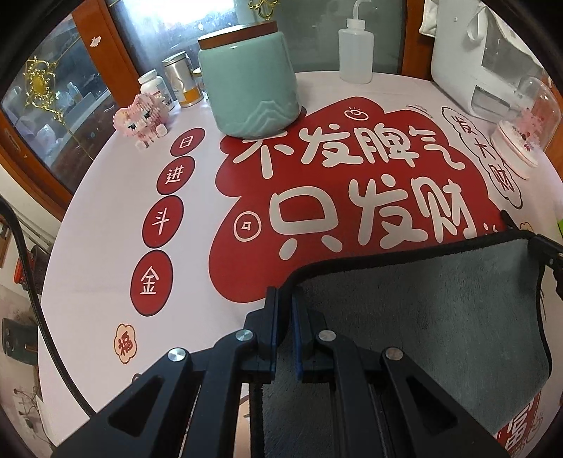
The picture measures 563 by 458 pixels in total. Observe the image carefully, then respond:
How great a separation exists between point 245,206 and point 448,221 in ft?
0.65

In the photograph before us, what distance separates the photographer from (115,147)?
1.082 ft

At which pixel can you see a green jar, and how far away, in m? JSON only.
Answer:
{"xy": [252, 85], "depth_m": 0.178}

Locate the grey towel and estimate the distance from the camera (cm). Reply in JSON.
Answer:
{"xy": [415, 317], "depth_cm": 12.2}

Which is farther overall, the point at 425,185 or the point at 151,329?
the point at 425,185

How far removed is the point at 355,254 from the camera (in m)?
0.16

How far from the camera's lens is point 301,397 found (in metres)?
0.11

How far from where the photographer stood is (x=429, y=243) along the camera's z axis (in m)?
0.15

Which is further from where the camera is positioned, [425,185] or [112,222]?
[112,222]

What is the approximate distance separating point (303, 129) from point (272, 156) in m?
0.06

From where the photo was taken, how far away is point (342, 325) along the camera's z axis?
129 mm

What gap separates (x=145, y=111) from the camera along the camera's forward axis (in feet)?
0.82

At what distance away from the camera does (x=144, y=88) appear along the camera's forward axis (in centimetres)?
28.1

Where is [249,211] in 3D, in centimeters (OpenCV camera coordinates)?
(-2.7, -2.5, 19.5)

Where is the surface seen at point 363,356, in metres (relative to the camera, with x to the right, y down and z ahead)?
(0.032, 0.045, 0.070)

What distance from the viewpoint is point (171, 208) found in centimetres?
21.3

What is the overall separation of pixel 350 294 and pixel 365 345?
0.04 meters

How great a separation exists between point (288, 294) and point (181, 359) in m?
0.08

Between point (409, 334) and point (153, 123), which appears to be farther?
point (153, 123)
